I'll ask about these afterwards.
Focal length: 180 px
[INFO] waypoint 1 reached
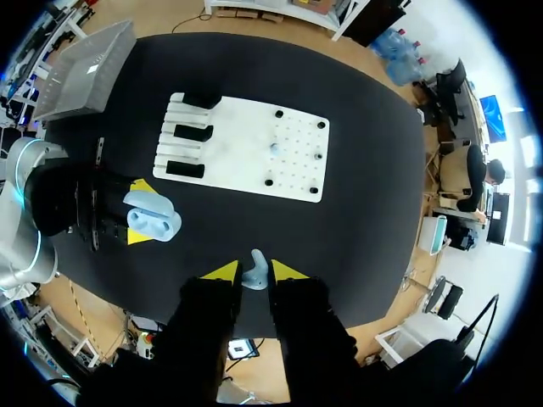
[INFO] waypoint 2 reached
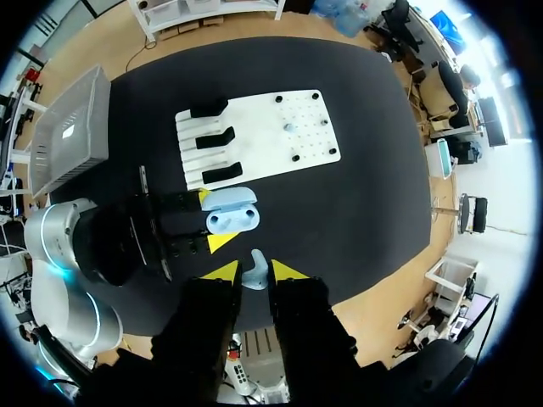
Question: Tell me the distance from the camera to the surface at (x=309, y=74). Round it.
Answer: 0.32m.

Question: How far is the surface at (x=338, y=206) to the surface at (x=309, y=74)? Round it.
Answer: 0.30m.

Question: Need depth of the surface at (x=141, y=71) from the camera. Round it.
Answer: 0.27m.

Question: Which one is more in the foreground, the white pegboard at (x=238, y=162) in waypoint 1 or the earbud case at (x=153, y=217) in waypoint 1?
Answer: The earbud case.

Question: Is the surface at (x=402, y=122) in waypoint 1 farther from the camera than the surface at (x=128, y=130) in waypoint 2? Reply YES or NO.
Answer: YES.

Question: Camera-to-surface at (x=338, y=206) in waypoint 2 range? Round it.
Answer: 0.34m.

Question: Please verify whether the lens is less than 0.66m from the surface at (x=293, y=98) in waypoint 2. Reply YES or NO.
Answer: YES.

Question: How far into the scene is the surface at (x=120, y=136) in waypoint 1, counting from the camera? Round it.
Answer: 0.25m.

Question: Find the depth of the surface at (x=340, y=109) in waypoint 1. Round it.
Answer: 0.31m.

